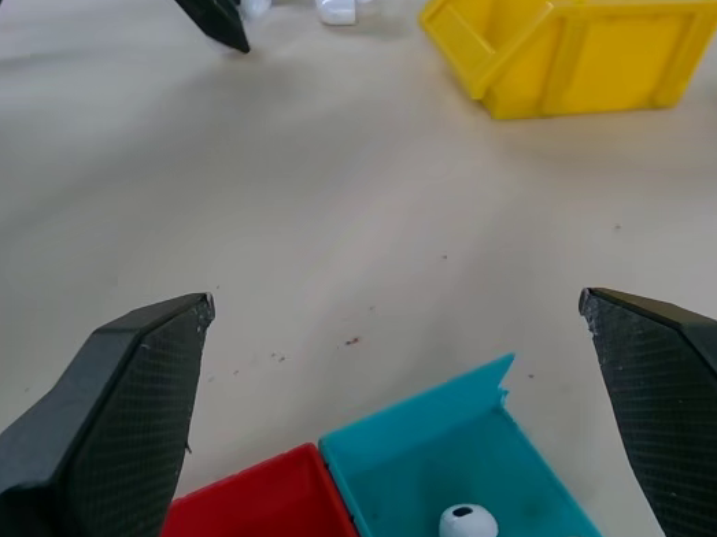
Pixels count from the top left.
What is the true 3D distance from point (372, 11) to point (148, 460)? 47.8 cm
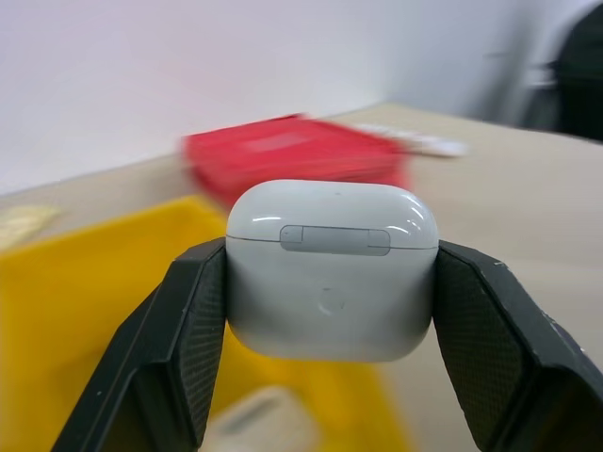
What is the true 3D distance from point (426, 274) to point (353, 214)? 2.2 cm
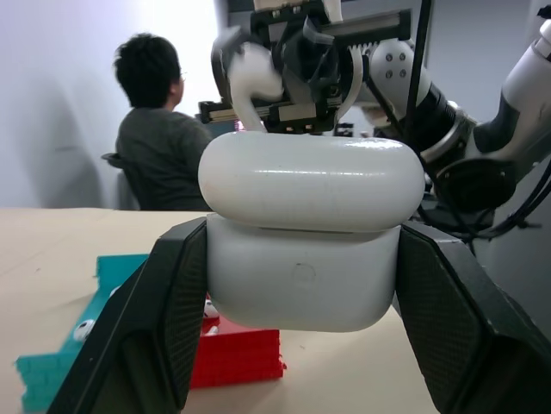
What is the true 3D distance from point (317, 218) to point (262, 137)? 2.4 cm
